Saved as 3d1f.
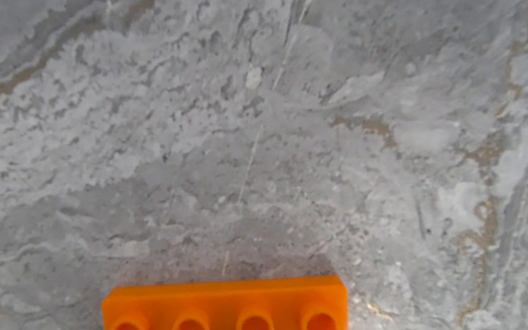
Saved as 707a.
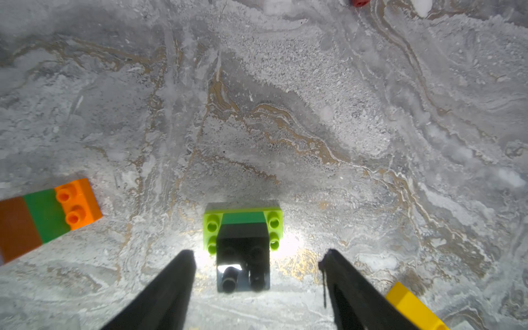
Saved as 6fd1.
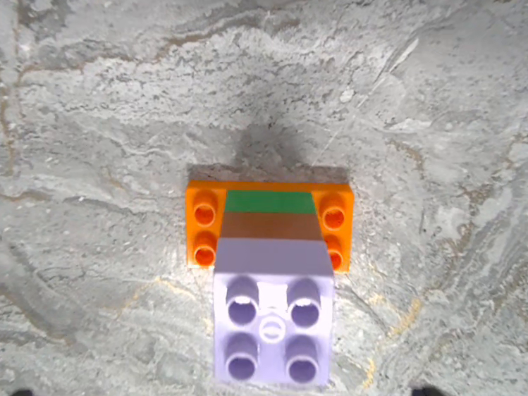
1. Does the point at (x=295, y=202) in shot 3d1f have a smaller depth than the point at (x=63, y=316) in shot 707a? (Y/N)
Y
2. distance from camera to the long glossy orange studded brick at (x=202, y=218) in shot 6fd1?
Roughly 178 mm
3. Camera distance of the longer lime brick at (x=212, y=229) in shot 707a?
Roughly 140 mm
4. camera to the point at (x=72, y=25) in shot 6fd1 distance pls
Roughly 167 mm
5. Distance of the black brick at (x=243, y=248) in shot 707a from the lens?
Roughly 112 mm
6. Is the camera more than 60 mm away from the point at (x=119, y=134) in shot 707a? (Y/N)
Y
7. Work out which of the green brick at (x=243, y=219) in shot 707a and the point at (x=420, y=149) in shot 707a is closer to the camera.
The green brick at (x=243, y=219) in shot 707a
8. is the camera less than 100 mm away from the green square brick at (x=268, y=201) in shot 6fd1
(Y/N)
N
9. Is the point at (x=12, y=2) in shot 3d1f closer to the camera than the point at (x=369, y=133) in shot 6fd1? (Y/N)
Y
